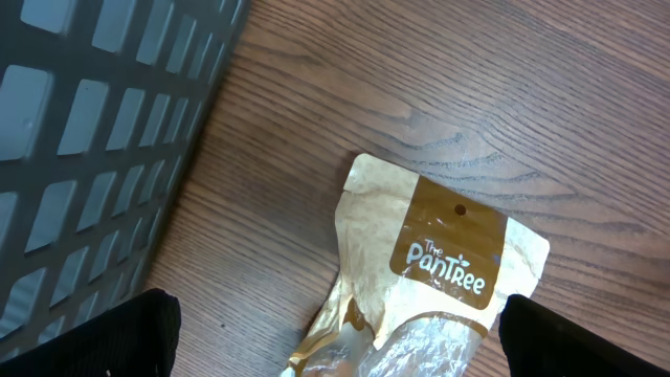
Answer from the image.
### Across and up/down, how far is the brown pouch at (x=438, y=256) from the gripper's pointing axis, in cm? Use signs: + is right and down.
(6.3, 5.7)

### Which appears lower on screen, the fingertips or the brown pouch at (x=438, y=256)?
the fingertips

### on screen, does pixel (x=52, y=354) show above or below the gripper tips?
below

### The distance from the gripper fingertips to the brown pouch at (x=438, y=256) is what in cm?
13.1

